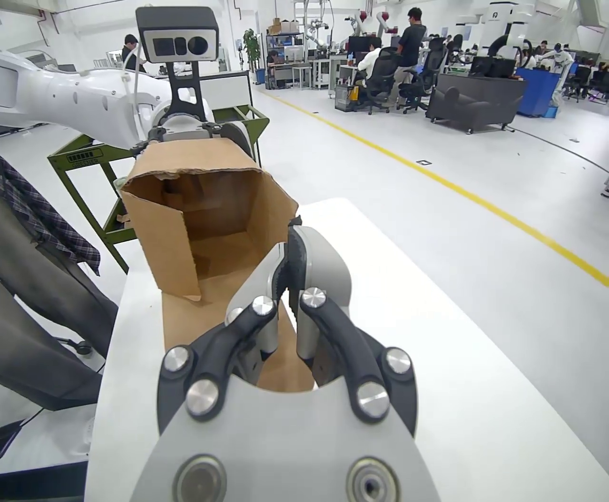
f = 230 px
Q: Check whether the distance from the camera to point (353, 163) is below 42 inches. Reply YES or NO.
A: NO
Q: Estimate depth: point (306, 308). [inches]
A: approximately 3.3 inches
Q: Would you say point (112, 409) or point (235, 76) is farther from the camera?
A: point (235, 76)
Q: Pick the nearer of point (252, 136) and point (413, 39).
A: point (252, 136)
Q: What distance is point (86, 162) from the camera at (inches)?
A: approximately 23.7 inches
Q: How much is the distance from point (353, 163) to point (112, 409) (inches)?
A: approximately 79.2 inches
